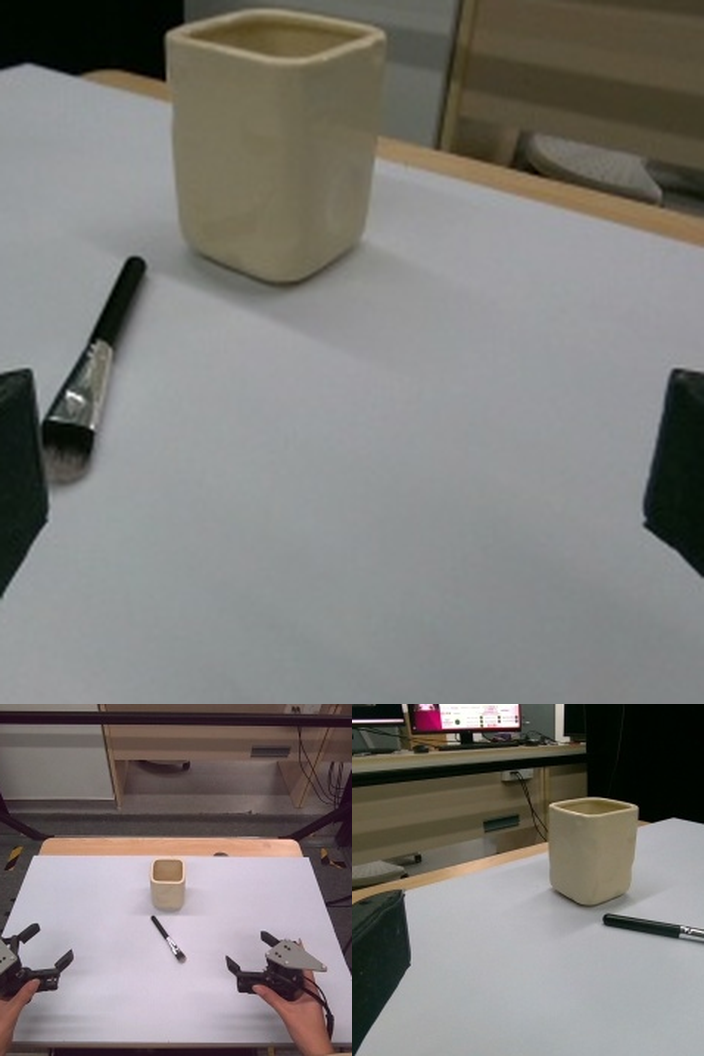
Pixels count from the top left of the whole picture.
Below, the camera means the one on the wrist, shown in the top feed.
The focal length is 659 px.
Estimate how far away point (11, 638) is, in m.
0.176
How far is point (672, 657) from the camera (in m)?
0.178
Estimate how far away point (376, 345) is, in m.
0.287
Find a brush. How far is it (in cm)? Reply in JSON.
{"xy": [94, 370], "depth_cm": 25.7}
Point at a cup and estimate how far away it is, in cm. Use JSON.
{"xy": [276, 137], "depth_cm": 26.9}
